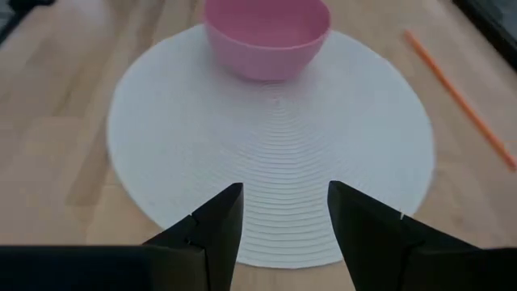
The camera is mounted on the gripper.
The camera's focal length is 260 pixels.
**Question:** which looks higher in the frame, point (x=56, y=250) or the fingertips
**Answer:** The fingertips are higher in the frame.

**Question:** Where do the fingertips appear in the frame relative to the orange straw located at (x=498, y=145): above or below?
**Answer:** The fingertips appear below the orange straw located at (x=498, y=145) in the frame.

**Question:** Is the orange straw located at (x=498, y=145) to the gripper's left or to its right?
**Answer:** For the orange straw located at (x=498, y=145), it's right.

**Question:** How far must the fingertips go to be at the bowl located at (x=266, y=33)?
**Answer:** roughly 31.0 cm

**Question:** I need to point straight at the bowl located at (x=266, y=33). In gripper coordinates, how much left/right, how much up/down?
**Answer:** To center the bowl located at (x=266, y=33) on the tool axis, the gripper moves 0.1 cm left and 7.6 cm up.

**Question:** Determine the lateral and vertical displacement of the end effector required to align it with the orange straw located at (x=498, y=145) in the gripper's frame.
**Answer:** In the gripper's frame, pointing the fingers straight at the orange straw located at (x=498, y=145) calls for a shift of 26.7 cm right and 4.9 cm down.

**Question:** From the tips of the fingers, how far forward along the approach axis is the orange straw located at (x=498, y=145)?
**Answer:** The orange straw located at (x=498, y=145) is 18.8 cm ahead.

